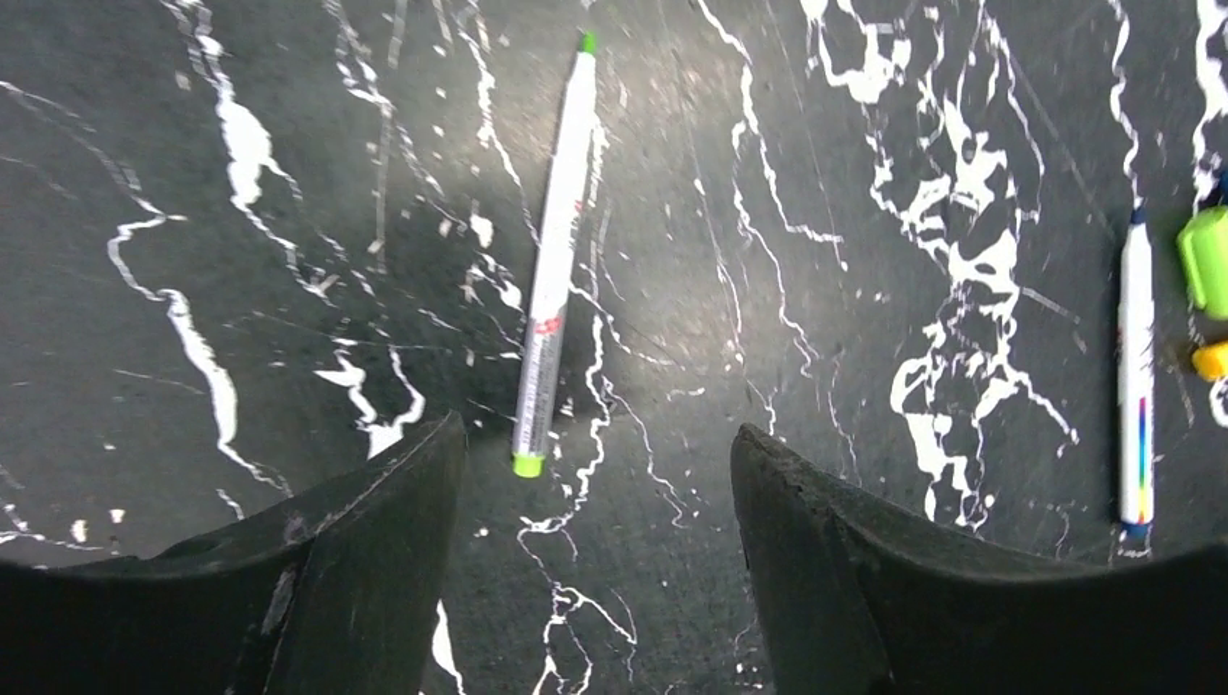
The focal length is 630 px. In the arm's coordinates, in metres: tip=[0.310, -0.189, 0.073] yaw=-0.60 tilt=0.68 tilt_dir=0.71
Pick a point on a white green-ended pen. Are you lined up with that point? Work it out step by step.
White green-ended pen: pixel (569, 167)
Spot straight below the gripper: (562, 372)
Offset right in the image ≈ 0.002 m
Offset up in the image ≈ 0.064 m
Image right, in the arm's axes = (cos(yaw), sin(yaw)) = (cos(-0.60), sin(-0.60)) = (0.825, -0.565)
Image up, in the arm's axes = (-sin(yaw), cos(yaw)) = (0.565, 0.825)
Move = offset right · image right + offset up · image up = 0.002 · (0.825, -0.565) + 0.064 · (0.565, 0.825) = (0.038, 0.052) m
Goal = tip + move = (0.310, -0.189) + (0.038, 0.052) = (0.348, -0.137) m
Length of the move = √(0.038² + 0.052²) = 0.064 m
Lined up (within 0.02 m)? 0.064 ≥ 0.02, so no
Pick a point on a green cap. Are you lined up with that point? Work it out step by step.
Green cap: pixel (526, 464)
Spot straight below the gripper: (562, 372)
Offset right in the image ≈ -0.013 m
Offset up in the image ≈ -0.027 m
Image right, in the arm's axes = (cos(yaw), sin(yaw)) = (cos(-0.60), sin(-0.60)) = (0.825, -0.565)
Image up, in the arm's axes = (-sin(yaw), cos(yaw)) = (0.565, 0.825)
Move = offset right · image right + offset up · image up = -0.013 · (0.825, -0.565) + (-0.027) · (0.565, 0.825) = (-0.026, -0.015) m
Goal = tip + move = (0.310, -0.189) + (-0.026, -0.015) = (0.284, -0.204) m
Length of the move = √((-0.026)² + (-0.015)²) = 0.030 m
Lined up (within 0.02 m)? 0.030 ≥ 0.02, so no
